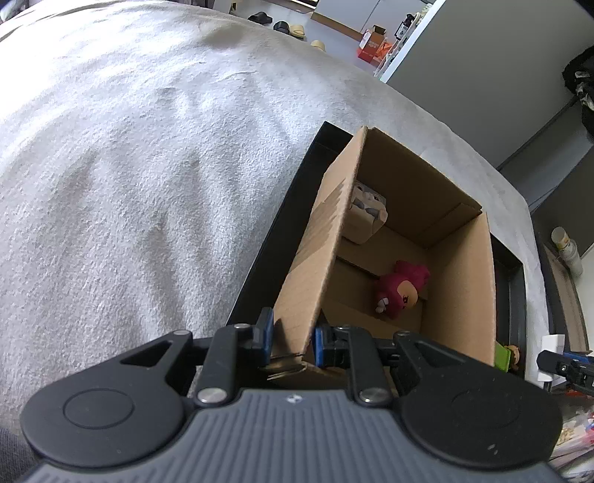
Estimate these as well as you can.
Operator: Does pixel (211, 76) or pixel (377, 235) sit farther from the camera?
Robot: Pixel (211, 76)
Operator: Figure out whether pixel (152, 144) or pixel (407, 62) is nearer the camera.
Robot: Pixel (152, 144)
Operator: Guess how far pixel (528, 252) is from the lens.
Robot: About 461 millimetres
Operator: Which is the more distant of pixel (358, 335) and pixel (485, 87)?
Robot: Pixel (485, 87)
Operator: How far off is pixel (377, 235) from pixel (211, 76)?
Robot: About 339 millimetres
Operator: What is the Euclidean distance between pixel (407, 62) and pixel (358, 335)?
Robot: About 1604 millimetres
